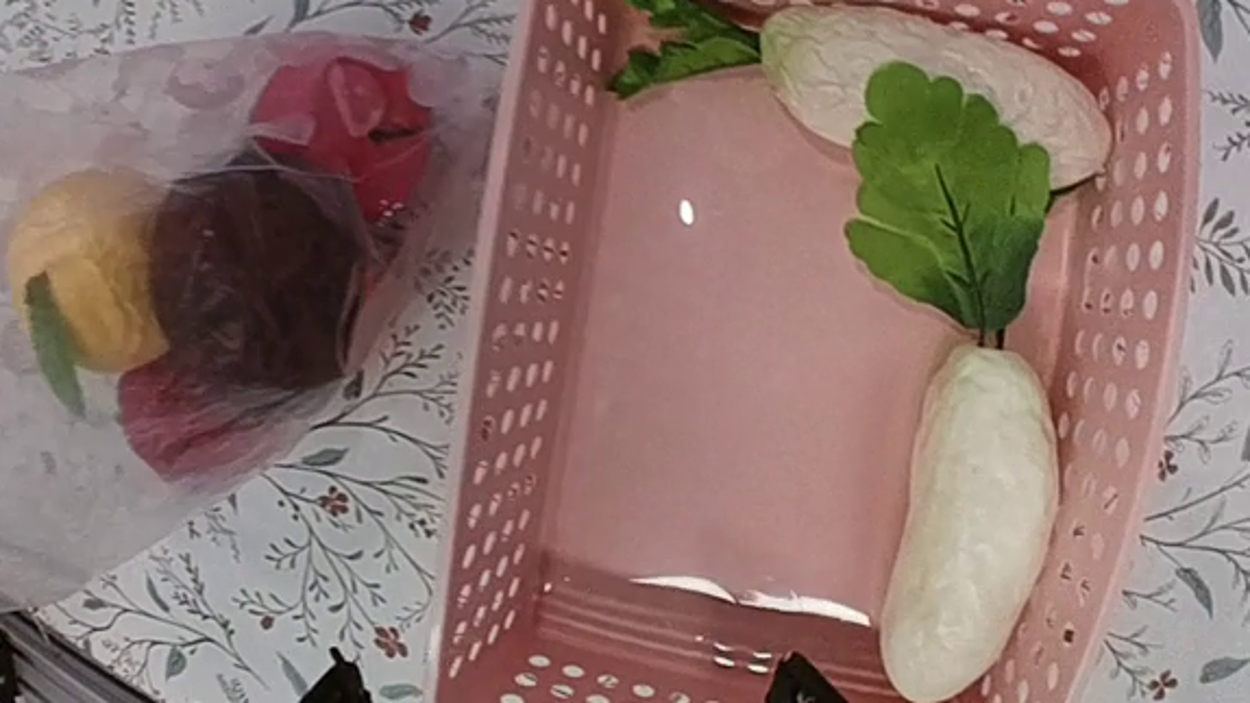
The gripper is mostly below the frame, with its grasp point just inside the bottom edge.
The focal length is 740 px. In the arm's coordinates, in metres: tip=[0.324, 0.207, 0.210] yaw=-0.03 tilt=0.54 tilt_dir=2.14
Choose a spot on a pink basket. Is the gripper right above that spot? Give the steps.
Pink basket: pixel (691, 397)
Where the gripper would land: (725, 449)
Offset right in the image ≈ -0.014 m
Offset up in the image ≈ 0.021 m
Image right, in the arm's axes = (cos(yaw), sin(yaw)) = (cos(-0.03), sin(-0.03)) = (1.000, -0.030)
Image up, in the arm's axes = (-sin(yaw), cos(yaw)) = (0.030, 1.000)
Move = offset right × image right + offset up × image up = -0.014 × (1.000, -0.030) + 0.021 × (0.030, 1.000) = (-0.013, 0.021) m
Goal = tip + move = (0.324, 0.207) + (-0.013, 0.021) = (0.311, 0.228) m
Length of the move = √((-0.013)² + 0.021²) = 0.025 m
Lined up (within 0.02 m)? 0.025 ≥ 0.02, so no
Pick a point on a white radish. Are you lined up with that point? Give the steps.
White radish: pixel (976, 538)
Where the gripper would land: (725, 449)
Offset right in the image ≈ 0.089 m
Offset up in the image ≈ -0.021 m
Image right, in the arm's axes = (cos(yaw), sin(yaw)) = (cos(-0.03), sin(-0.03)) = (1.000, -0.030)
Image up, in the arm's axes = (-sin(yaw), cos(yaw)) = (0.030, 1.000)
Move = offset right × image right + offset up × image up = 0.089 × (1.000, -0.030) + (-0.021) × (0.030, 1.000) = (0.088, -0.024) m
Goal = tip + move = (0.324, 0.207) + (0.088, -0.024) = (0.412, 0.183) m
Length of the move = √(0.088² + (-0.024)²) = 0.091 m
Lined up (within 0.02 m)? 0.091 ≥ 0.02, so no
